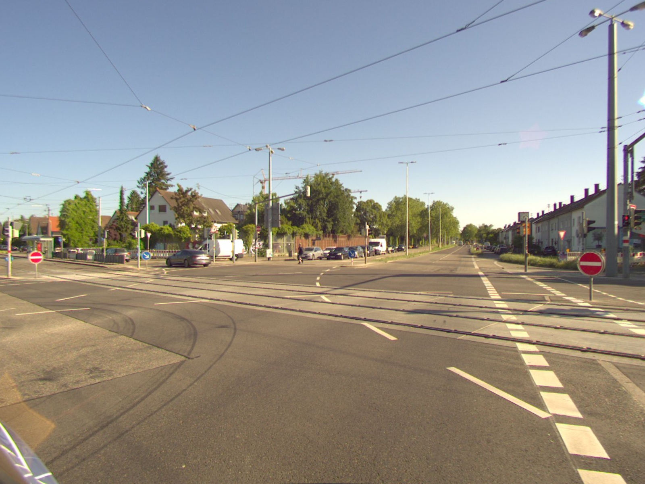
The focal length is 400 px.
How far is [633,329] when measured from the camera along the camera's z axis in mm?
6624

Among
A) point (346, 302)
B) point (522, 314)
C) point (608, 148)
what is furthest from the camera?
point (608, 148)

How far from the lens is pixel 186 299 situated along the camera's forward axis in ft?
40.3

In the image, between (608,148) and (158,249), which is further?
(158,249)

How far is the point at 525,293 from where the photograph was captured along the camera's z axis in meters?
12.6

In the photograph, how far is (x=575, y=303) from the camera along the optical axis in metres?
9.82

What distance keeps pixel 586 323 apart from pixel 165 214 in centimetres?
7366

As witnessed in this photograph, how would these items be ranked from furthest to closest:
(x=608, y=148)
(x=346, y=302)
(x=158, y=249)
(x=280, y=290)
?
1. (x=158, y=249)
2. (x=608, y=148)
3. (x=280, y=290)
4. (x=346, y=302)

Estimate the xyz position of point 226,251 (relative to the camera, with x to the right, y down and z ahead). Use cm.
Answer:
(-1109, 111, 4679)

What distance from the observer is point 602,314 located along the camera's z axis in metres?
8.05

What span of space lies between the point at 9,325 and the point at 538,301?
12035mm

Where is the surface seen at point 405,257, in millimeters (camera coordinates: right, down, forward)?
(10920, 1907, 52577)

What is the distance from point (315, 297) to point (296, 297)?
0.57 m

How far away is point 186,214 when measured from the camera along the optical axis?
192 feet

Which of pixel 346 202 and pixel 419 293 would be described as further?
pixel 346 202

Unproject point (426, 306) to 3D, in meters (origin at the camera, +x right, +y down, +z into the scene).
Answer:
(2.54, 1.52, 9.74)

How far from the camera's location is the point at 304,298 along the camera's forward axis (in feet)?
39.3

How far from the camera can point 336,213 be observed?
72.4m

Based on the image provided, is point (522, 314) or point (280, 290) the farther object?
point (280, 290)

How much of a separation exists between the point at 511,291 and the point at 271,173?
35227 mm

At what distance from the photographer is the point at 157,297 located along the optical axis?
41.9 ft

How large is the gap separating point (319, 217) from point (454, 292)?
58430 millimetres

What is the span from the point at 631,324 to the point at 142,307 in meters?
10.8
